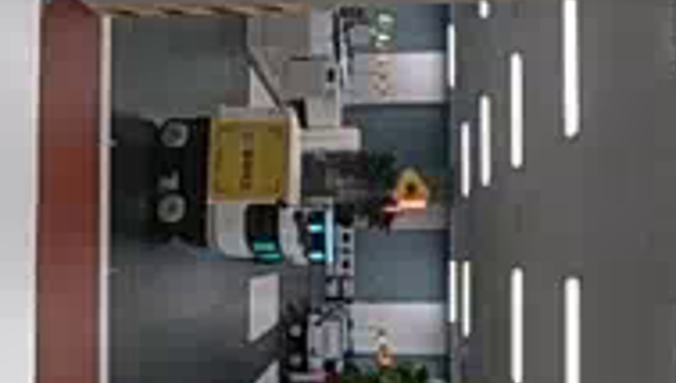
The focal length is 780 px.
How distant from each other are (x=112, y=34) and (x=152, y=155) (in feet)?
2.329

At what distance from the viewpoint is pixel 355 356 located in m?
9.979

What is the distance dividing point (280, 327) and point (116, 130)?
5541mm

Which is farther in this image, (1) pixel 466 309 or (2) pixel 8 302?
(1) pixel 466 309

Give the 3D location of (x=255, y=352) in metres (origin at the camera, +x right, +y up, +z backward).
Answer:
(-0.742, -1.441, -6.844)

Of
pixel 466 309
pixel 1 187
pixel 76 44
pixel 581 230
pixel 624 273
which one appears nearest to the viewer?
pixel 1 187

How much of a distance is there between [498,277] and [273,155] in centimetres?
598.3

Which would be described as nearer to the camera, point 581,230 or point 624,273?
point 624,273

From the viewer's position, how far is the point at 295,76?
8.599 meters

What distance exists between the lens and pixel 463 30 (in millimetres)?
9263

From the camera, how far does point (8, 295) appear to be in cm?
53.3

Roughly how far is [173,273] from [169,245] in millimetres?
163

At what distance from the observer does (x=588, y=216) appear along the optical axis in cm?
607.7

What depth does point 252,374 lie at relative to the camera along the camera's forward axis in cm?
653.8

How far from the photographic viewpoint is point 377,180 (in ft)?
32.864

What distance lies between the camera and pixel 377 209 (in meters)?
10.001

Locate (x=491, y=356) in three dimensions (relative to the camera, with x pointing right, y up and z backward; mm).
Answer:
(1811, -1966, -9307)

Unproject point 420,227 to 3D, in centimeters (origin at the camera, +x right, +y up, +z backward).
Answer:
(103.2, -46.9, -1005.1)

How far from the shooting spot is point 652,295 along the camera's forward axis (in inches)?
184.23

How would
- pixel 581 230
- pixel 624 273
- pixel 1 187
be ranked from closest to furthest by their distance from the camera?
pixel 1 187
pixel 624 273
pixel 581 230

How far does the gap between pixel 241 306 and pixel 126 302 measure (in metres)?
2.897

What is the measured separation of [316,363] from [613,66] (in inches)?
204.42

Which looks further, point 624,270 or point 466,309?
point 466,309
